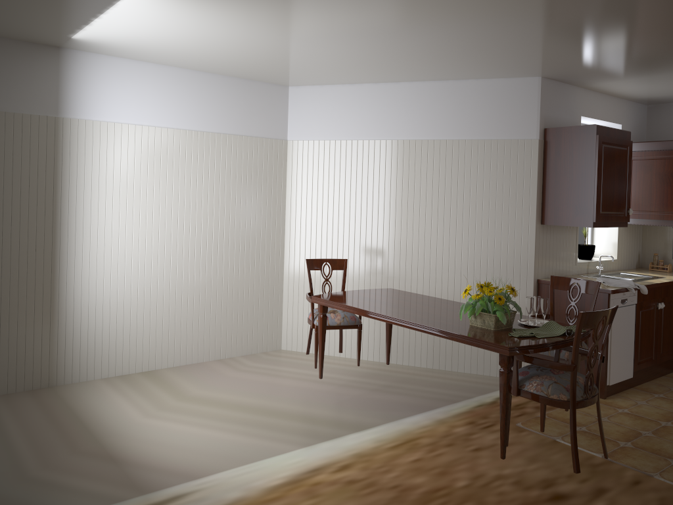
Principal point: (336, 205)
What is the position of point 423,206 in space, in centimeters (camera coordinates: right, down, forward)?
(75, 1, 498)

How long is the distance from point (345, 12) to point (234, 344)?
3.12m

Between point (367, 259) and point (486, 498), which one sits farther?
point (367, 259)

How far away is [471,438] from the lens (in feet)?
11.5

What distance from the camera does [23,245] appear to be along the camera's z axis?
4.06 meters

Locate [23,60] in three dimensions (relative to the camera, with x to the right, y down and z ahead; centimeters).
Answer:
(-218, -101, 404)

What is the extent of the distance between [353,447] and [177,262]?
2207 mm

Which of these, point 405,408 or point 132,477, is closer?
point 132,477

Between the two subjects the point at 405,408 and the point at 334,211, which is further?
the point at 334,211

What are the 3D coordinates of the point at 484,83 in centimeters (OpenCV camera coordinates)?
(123, -101, 481)

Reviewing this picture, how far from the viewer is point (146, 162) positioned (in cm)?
458

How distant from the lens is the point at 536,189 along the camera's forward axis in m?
4.67

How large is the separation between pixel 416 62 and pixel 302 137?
145 centimetres

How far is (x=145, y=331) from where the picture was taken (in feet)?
15.2

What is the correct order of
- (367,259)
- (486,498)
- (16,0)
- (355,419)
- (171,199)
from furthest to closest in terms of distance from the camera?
1. (367,259)
2. (171,199)
3. (355,419)
4. (16,0)
5. (486,498)

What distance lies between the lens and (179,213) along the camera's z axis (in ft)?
15.6

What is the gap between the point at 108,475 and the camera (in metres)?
2.92

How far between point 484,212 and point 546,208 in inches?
19.3

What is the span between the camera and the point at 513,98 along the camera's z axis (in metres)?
4.73

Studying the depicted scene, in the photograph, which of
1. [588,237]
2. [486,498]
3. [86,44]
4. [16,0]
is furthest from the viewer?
[588,237]

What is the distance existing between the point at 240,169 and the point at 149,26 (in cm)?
173

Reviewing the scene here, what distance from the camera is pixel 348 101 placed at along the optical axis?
17.1ft

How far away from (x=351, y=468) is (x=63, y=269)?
8.34ft
